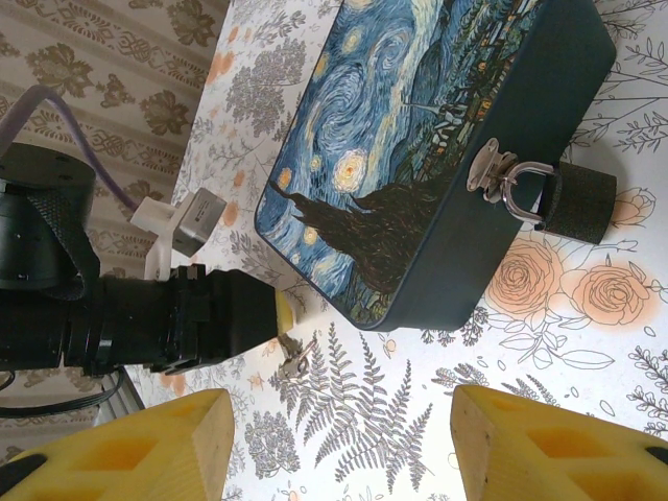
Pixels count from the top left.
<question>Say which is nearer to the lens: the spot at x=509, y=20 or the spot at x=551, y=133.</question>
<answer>the spot at x=509, y=20</answer>
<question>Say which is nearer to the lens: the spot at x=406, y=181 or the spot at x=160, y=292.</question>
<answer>the spot at x=406, y=181</answer>
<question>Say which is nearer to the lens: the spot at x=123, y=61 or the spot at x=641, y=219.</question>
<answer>the spot at x=641, y=219</answer>
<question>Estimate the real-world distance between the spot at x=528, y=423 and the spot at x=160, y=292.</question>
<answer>9.4in</answer>
